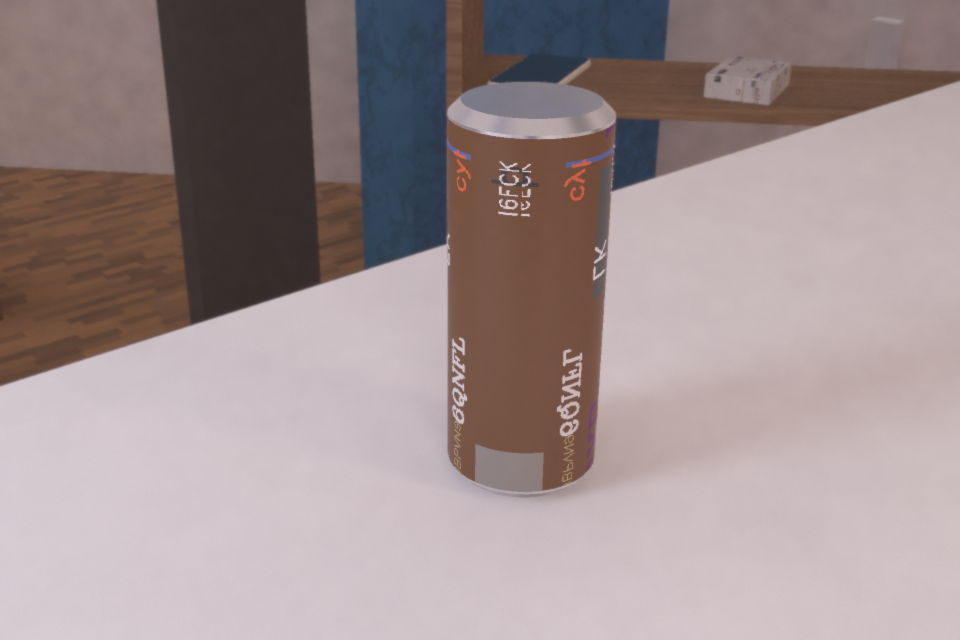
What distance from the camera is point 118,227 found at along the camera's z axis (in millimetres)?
2609

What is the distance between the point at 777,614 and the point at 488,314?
12.7 cm

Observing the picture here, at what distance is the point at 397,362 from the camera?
0.491 m

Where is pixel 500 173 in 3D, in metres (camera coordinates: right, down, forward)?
(0.006, -0.044, 0.348)

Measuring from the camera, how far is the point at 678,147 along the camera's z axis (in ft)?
9.091

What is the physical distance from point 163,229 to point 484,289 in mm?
2352

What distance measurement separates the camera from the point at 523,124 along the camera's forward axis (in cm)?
34.3

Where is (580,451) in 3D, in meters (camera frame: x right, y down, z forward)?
(0.035, 0.045, 0.398)

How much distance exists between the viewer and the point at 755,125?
272.7 centimetres

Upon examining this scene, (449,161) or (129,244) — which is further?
(129,244)

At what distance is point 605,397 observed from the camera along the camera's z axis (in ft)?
1.527

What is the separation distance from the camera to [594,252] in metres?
0.368

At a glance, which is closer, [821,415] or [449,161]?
[449,161]

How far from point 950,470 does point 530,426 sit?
15.9 cm

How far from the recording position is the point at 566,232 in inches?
14.05

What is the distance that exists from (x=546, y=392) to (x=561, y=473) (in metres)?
0.034

